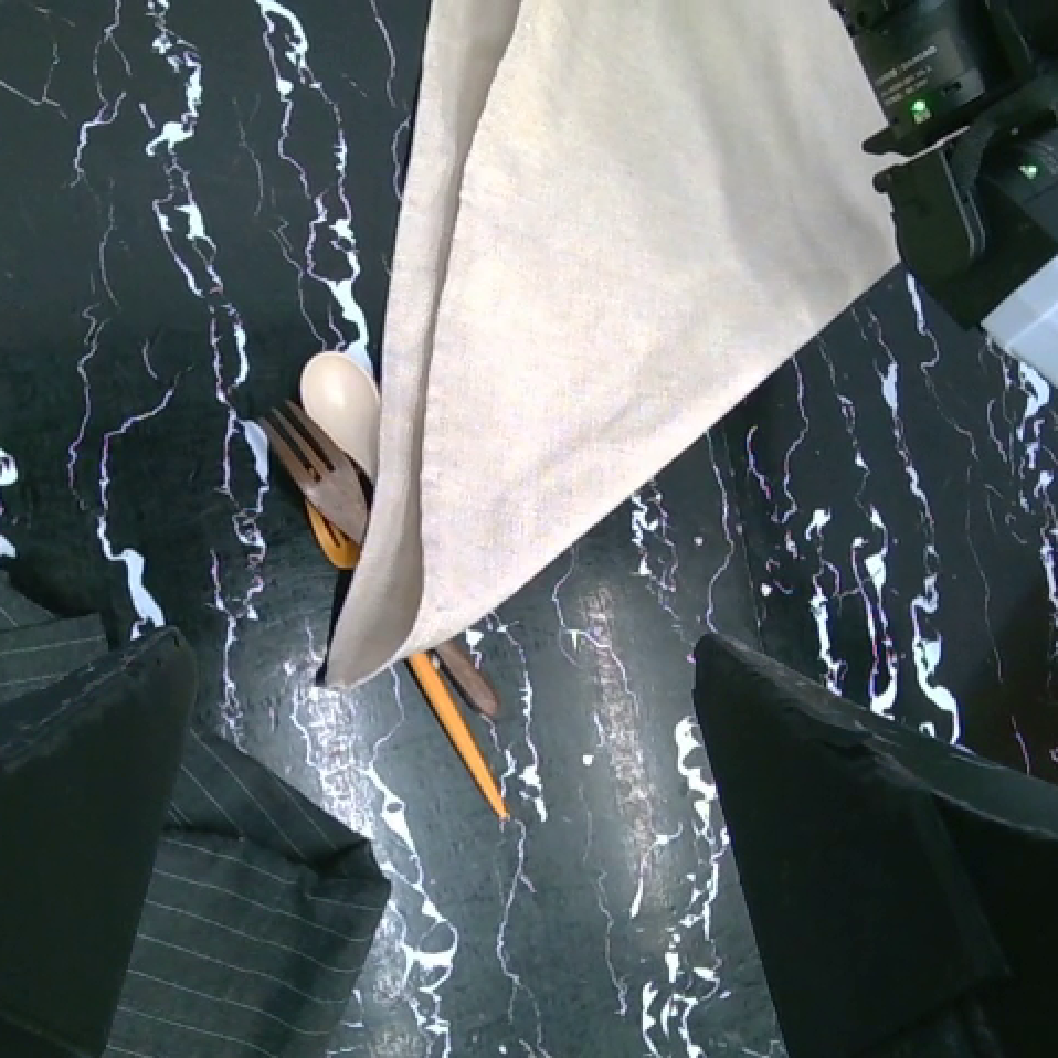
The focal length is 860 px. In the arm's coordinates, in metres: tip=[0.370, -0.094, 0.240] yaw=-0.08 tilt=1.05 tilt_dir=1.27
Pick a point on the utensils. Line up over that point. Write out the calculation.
Utensils: at (341, 407)
Going straight down, the gripper lands at: (255, 653)
Error right in the image ~ 0.029 m
Error up in the image ~ 0.106 m
Image right, in the arm's axes = (cos(yaw), sin(yaw)) = (cos(-0.08), sin(-0.08)) = (0.997, -0.080)
Image up, in the arm's axes = (-sin(yaw), cos(yaw)) = (0.080, 0.997)
Move = error right * image right + error up * image up = 0.029 * (0.997, -0.080) + 0.106 * (0.080, 0.997) = (0.037, 0.103) m
Goal = tip + move = (0.370, -0.094) + (0.037, 0.103) = (0.407, 0.009) m
Length of the move = sqrt(0.037**2 + 0.103**2) = 0.109 m
Lined up before the move (within 0.02 m)? 0.109 >= 0.02, so no
